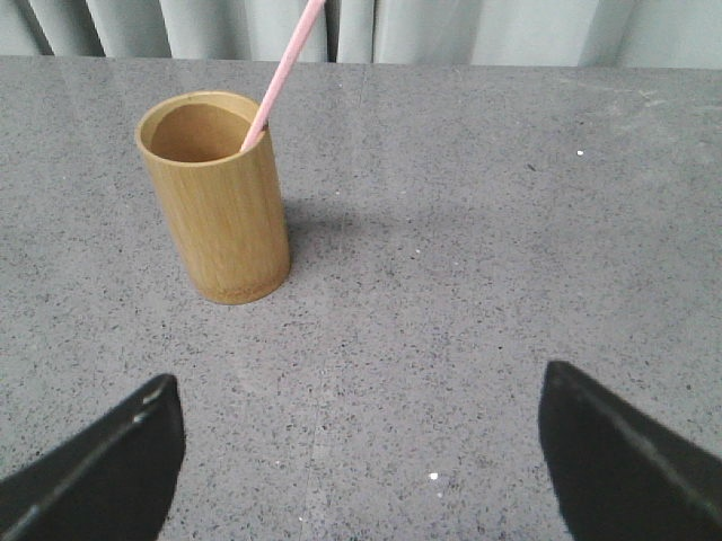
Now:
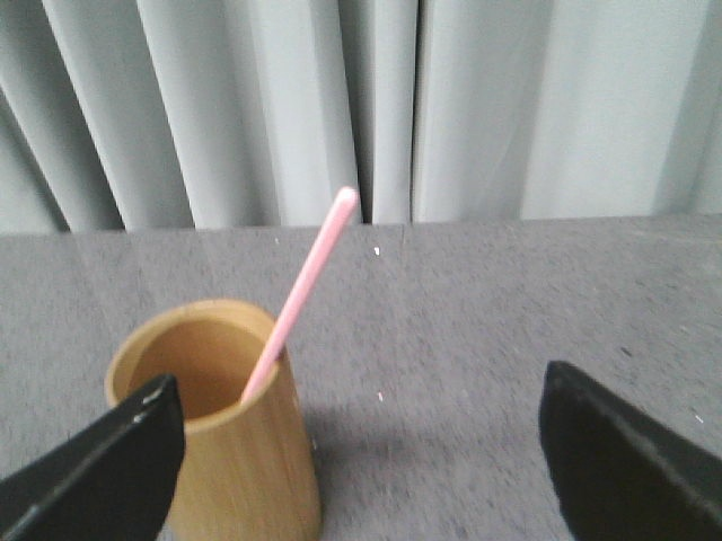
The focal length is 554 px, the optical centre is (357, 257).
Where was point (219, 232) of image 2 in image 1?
[196, 62]
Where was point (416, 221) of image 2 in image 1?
[376, 62]
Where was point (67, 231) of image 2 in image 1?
[50, 55]
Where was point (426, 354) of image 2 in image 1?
[376, 165]
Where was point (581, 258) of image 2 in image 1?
[512, 98]
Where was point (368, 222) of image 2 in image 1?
[333, 61]
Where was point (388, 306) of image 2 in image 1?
[347, 129]
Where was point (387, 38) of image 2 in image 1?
out of view
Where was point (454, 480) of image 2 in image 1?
[388, 245]
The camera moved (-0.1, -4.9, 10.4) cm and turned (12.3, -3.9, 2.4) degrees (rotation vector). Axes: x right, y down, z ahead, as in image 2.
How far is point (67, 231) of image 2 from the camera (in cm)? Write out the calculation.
In image 1: (50, 55)
Lens distortion: small
Corrected for the turn = (50, 55) rotated by (-12.3, 3.9, -2.4) degrees = (106, 197)
Shift in x = 106 - 67 = 39 px
Pixels from centre = 106 - 357 = -251 px
Depth = (focal length × move right - pixels from centre × move ahead) / shift = (554 × (-0.1) - (-251) × 10.4) / 39 = (-55.4 - (-2610.4)) / 39 = 2555 / 39 = 65.5 cm
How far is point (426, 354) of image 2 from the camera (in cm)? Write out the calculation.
In image 1: (376, 165)
Lens distortion: small
Corrected for the turn = (376, 165) rotated by (-12.3, 3.9, -2.4) degrees = (412, 283)
Shift in y = 283 - 354 = -71 px
Pixels from centre = 283 - 257 = 26 px
Depth = (focal length × move down - pixels from centre × move ahead) / shift = (554 × (-4.9) - 26 × 10.4) / (-71) = (-2714.6 - 270.4) / (-71) = -2985 / (-71) = 42.0 cm
